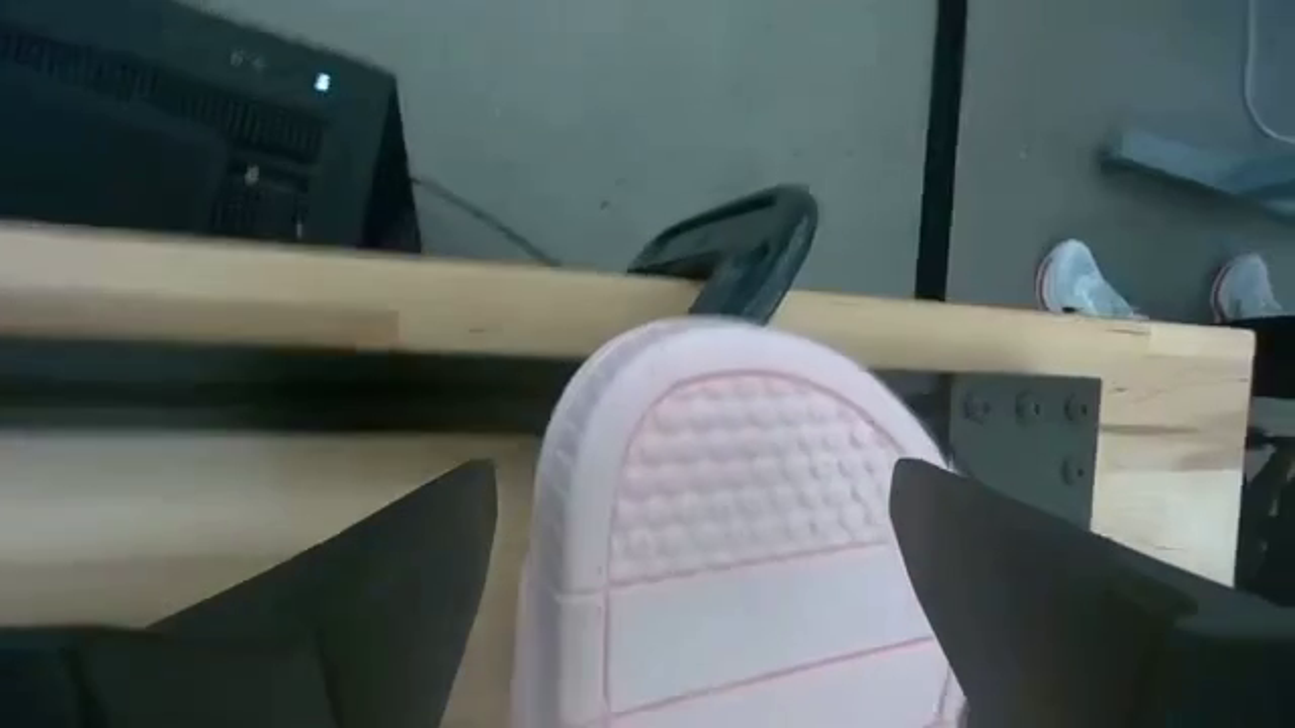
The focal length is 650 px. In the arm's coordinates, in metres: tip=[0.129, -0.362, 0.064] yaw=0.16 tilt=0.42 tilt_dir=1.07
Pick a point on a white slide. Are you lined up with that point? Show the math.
White slide: pixel (739, 486)
Where the gripper would land: (700, 473)
Error right in the image: about 0.008 m
Error up in the image: about -0.003 m
Image right, in the arm's axes = (cos(yaw), sin(yaw)) = (cos(0.16), sin(0.16)) = (0.987, 0.159)
Image up, in the arm's axes = (-sin(yaw), cos(yaw)) = (-0.159, 0.987)
Move = error right * image right + error up * image up = 0.008 * (0.987, 0.159) + (-0.003) * (-0.159, 0.987) = (0.008, -0.002) m
Goal = tip + move = (0.129, -0.362) + (0.008, -0.002) = (0.137, -0.364) m
Length of the move = sqrt(0.008^2 + (-0.002)^2) = 0.008 m
Lined up (within 0.02 m)? 0.008 < 0.02, so yes
